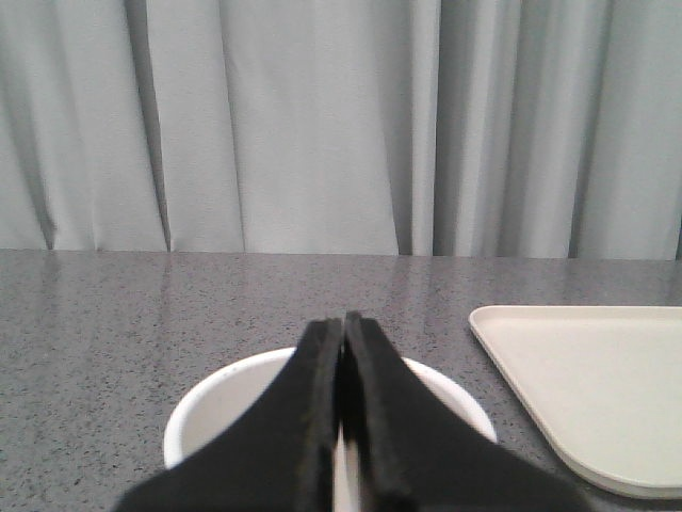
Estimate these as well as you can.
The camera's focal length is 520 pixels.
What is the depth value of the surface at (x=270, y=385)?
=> 3.4 inches.
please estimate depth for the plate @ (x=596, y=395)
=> 13.2 inches.
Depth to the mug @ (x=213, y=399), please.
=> 6.9 inches.
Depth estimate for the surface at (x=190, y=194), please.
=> 24.2 inches.
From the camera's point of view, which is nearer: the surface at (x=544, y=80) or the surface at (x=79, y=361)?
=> The surface at (x=79, y=361).
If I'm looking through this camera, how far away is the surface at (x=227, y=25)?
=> 23.5 inches.
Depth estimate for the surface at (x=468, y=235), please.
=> 25.9 inches.
